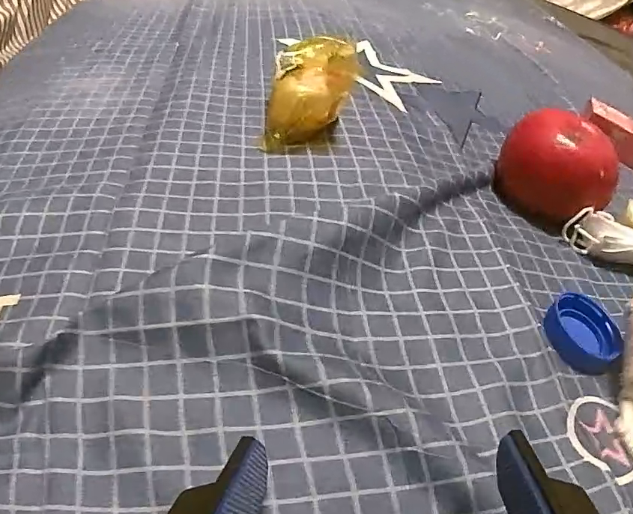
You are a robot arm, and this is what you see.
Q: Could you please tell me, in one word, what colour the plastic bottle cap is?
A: Blue
Q: How far back from the lens is point [42, 112] in millimetres?
A: roughly 260 mm
Q: If I'm looking through this camera, how far away is the blue grid-patterned cover at [140, 227] in millimetres?
A: roughly 193 mm
Q: What's the depth of point [152, 228] in this frame in millimetres?
A: roughly 194 mm
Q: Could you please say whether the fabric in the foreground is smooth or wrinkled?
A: The fabric in the foreground is wrinkled, with raised folds running across it.
Q: Depth-wise, point [372, 231] or point [461, 390]: which comes first?
A: point [461, 390]
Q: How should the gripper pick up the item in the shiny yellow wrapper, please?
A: Please close the jaws gently around its middle so that the thin wrapper doesn't tear and the contents aren't crushed.
